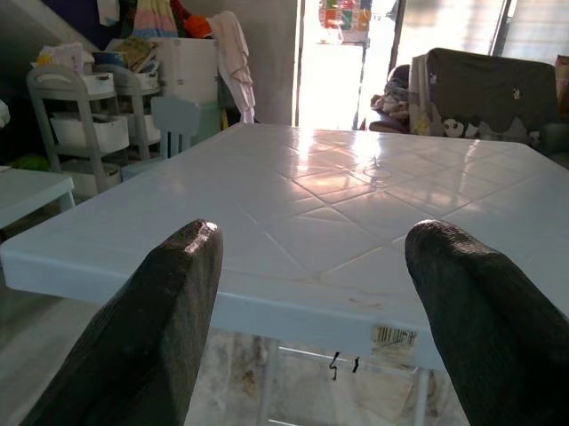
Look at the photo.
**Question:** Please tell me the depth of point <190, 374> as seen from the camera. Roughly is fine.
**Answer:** 0.07m.

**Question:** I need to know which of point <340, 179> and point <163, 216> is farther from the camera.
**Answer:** Point <340, 179>.

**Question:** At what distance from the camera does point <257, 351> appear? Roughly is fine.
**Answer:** 1.14m.

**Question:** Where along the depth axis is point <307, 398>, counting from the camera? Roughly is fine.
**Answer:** 1.00m.

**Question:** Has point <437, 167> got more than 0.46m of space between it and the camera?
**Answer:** Yes.

